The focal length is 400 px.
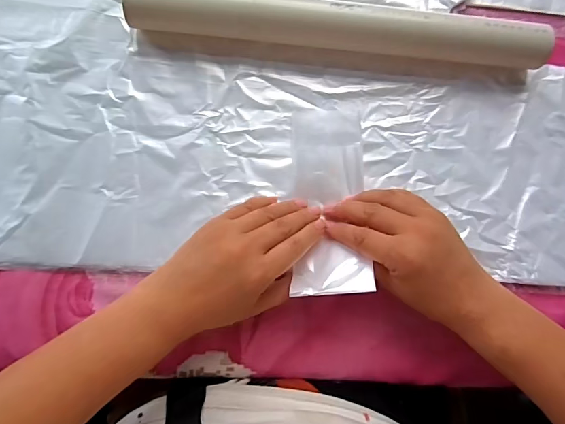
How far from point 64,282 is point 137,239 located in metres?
0.07

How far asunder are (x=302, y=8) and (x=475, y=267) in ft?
0.80

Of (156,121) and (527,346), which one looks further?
(156,121)

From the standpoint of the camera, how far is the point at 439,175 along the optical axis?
1.140ft

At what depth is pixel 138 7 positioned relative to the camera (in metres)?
0.32

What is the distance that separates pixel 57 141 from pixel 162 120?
86 mm

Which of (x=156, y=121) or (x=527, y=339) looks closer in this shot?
(x=527, y=339)

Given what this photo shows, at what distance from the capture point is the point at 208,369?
0.34 meters

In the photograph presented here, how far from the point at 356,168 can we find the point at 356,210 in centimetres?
4.5

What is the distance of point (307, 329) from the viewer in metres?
0.34

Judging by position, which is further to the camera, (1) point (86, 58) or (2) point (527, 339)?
(1) point (86, 58)

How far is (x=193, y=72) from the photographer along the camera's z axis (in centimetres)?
34.7

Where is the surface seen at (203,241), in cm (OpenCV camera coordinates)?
(-5.6, 1.9, 29.3)

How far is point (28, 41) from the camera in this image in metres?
0.34

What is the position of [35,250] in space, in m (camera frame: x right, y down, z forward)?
(-0.198, 0.029, 0.337)

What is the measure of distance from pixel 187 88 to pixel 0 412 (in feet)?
0.84

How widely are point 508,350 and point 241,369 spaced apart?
20.2 centimetres

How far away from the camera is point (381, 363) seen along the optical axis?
0.34 meters

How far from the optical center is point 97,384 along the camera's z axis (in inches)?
10.71

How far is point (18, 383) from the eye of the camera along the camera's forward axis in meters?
0.26

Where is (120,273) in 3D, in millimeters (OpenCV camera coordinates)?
(-131, 48, 339)
